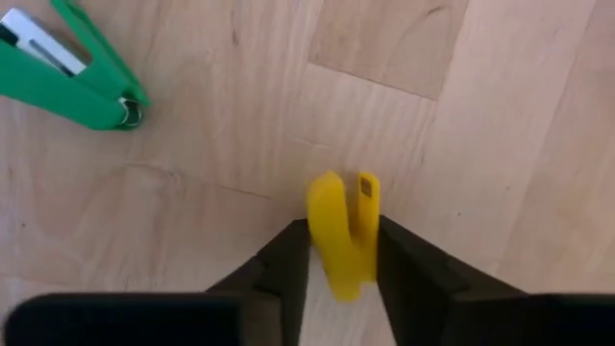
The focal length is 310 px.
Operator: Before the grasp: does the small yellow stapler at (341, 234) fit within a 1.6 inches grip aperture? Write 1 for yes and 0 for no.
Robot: 1
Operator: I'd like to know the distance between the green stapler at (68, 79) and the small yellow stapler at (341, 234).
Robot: Best guess: 3.3 inches.
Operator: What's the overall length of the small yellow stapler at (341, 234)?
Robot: Around 1.6 inches, longest side.
